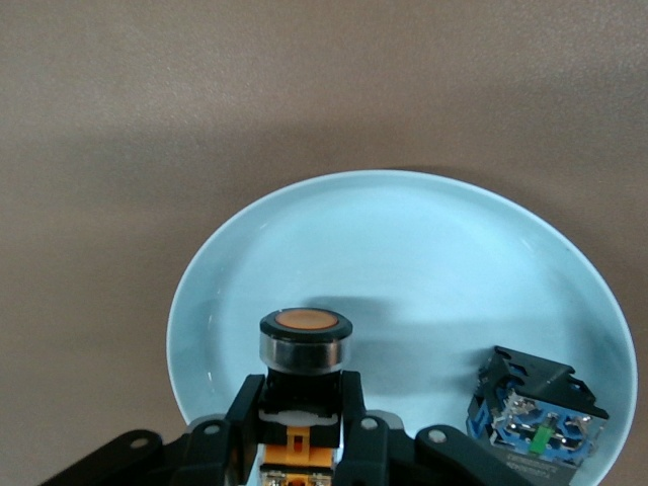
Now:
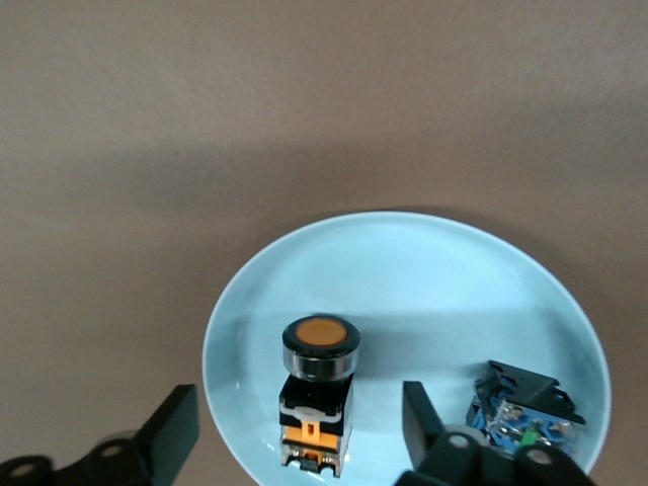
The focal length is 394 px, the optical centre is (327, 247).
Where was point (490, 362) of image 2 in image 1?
[495, 348]
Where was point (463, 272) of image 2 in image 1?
[466, 245]
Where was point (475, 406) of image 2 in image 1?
[478, 398]
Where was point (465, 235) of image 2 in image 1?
[470, 198]
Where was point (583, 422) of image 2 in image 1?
[606, 417]
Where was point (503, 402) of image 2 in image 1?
[513, 394]
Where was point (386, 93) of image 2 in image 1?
[376, 29]
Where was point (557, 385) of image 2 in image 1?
[572, 373]
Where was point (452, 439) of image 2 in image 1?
on the gripper
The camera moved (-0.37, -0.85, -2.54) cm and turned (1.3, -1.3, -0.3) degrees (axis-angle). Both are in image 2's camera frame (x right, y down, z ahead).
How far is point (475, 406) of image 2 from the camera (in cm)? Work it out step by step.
Same point in image 1: (478, 398)
Lens distortion: small
Without the rotation = (478, 398) rotated by (-1.3, 1.3, 0.3) degrees = (489, 411)
Disparity in x = 489 - 475 = 14 px
Pixels from centre = 489 - 327 = 162 px
Depth = (focal length * move right - pixels from centre * move ahead) / disparity = (394 * (-0.37) - 162 * (-2.54)) / 14 = (-145.78 - (-411.48)) / 14 = 265.7 / 14 = 19.0 cm
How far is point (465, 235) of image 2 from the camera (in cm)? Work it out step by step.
Same point in image 1: (470, 198)
Lens distortion: small
Without the rotation = (470, 198) rotated by (-1.3, 1.3, 0.3) degrees = (480, 207)
Disparity in y = 207 - 235 = -28 px
Pixels from centre = 207 - 247 = -40 px
Depth = (focal length * move down - pixels from centre * move ahead) / disparity = (394 * (-0.85) - (-40) * (-2.54)) / (-28) = (-334.9 - 101.6) / (-28) = -436.5 / (-28) = 15.6 cm
